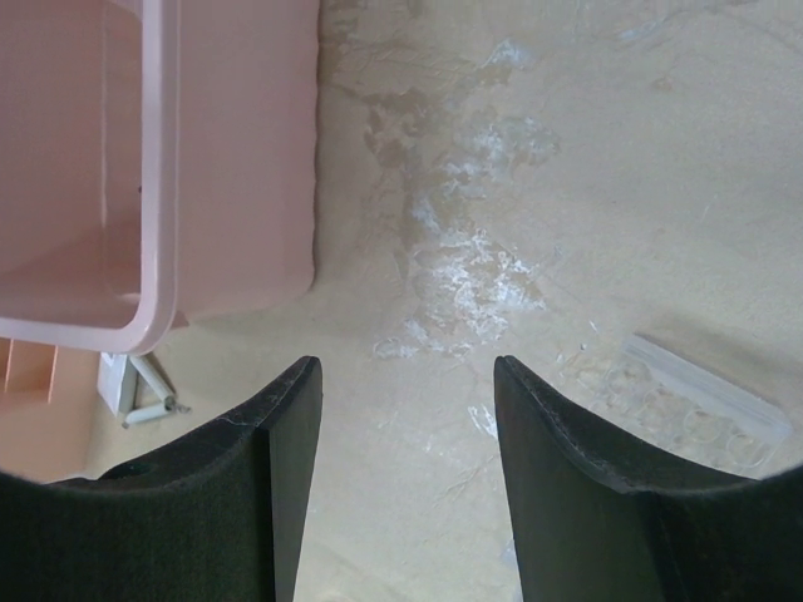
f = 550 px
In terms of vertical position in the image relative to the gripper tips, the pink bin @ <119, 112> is further up.
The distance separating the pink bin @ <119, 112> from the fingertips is 15.5 inches.
